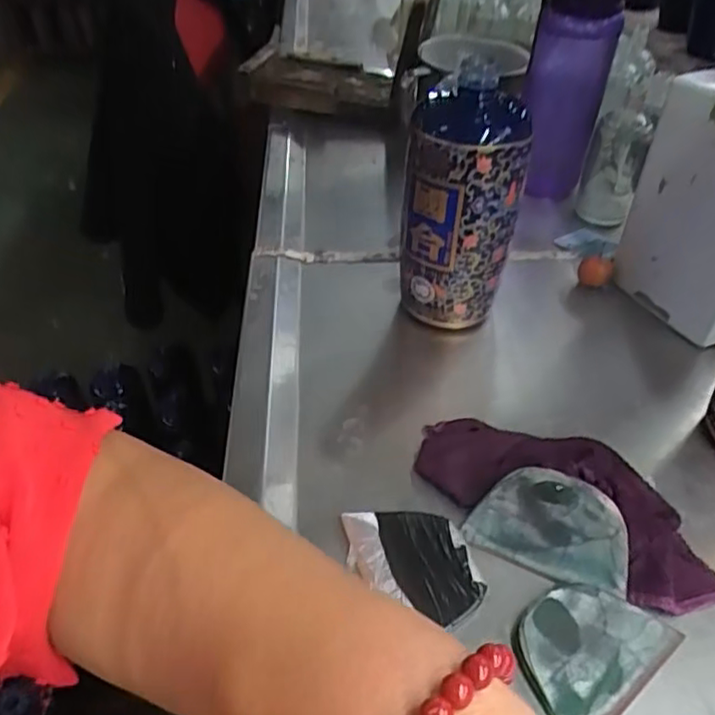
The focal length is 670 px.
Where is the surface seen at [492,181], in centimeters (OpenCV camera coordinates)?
(8.9, -11.5, 43.6)

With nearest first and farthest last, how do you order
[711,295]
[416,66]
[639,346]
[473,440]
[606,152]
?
[473,440] < [711,295] < [639,346] < [606,152] < [416,66]

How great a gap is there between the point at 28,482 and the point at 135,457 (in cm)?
5.0

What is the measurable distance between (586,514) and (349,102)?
65.0cm

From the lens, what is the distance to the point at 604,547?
13.88 inches

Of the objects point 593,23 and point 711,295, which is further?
point 593,23

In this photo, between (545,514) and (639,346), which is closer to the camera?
(545,514)

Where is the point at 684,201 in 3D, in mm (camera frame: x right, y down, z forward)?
(241, -115, 490)

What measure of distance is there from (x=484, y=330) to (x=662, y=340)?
0.14m

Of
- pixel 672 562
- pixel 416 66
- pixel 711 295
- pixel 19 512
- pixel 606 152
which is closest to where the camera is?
pixel 19 512

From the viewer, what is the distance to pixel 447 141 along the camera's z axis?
43.7 centimetres

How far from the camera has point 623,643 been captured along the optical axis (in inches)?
12.79

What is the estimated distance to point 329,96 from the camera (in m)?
0.85

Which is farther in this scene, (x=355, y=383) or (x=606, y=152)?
(x=606, y=152)

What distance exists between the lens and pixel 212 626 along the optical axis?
19.5 centimetres

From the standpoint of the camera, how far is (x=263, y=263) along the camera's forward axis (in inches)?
22.50

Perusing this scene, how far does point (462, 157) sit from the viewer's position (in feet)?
1.41

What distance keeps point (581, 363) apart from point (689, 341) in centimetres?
8.2

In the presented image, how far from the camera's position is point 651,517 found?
37.7 centimetres

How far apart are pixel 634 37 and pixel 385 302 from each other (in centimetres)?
43.8

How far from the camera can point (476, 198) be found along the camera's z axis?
1.453 feet

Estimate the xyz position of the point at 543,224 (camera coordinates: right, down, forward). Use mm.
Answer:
(189, -136, 676)

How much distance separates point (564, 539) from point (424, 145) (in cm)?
26.0
